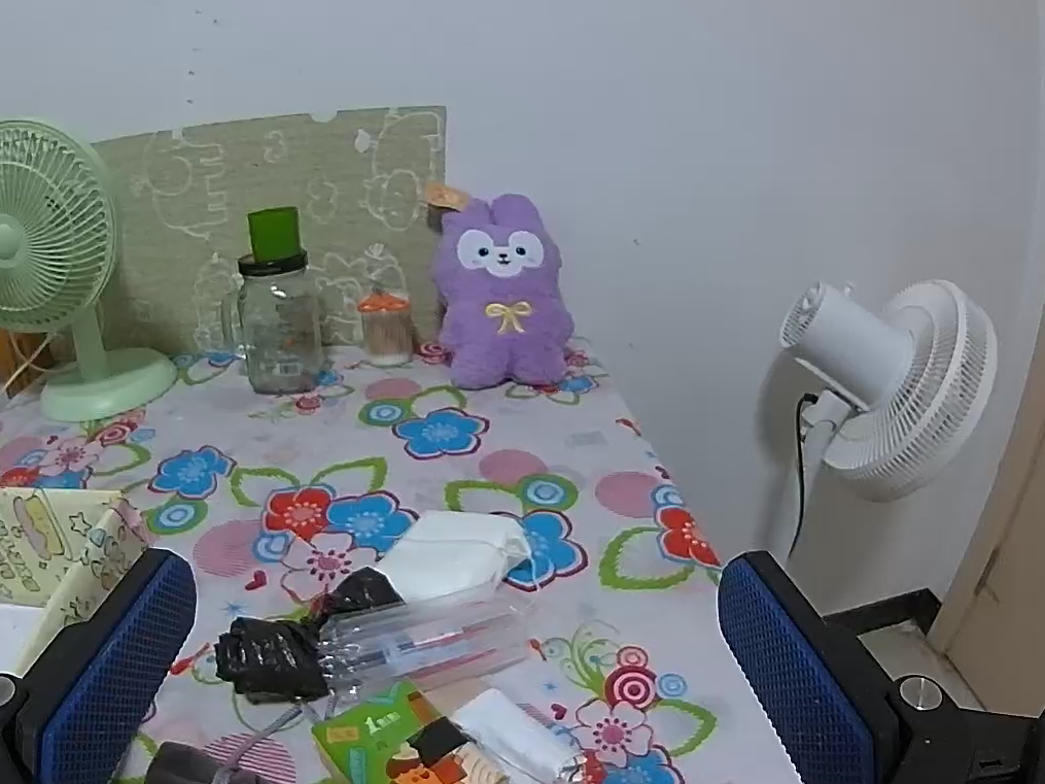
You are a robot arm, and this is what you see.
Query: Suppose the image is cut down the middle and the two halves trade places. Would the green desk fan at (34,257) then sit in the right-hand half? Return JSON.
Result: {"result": "yes"}
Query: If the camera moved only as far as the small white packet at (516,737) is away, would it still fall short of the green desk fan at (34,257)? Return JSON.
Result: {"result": "yes"}
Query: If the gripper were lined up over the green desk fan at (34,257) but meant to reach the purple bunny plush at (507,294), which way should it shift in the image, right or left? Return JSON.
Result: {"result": "right"}
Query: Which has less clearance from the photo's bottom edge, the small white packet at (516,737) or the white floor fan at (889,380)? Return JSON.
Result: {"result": "the small white packet"}
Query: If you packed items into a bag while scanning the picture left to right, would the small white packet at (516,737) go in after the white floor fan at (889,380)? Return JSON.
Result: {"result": "no"}
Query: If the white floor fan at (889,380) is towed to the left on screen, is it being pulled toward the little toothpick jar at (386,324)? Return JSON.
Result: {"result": "yes"}
